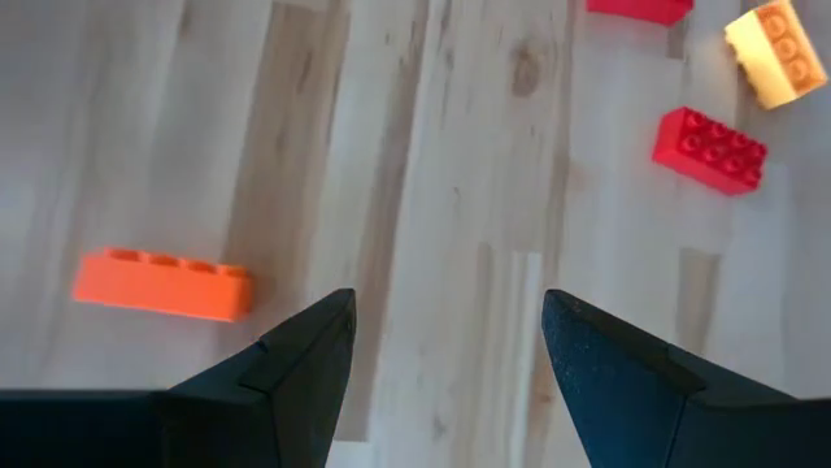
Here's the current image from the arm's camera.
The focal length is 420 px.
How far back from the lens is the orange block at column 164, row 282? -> Depth: 18.0 cm.
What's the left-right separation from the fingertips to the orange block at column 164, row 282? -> From here, 12.0 cm left.
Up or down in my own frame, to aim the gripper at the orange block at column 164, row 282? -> It's down in the gripper's frame.
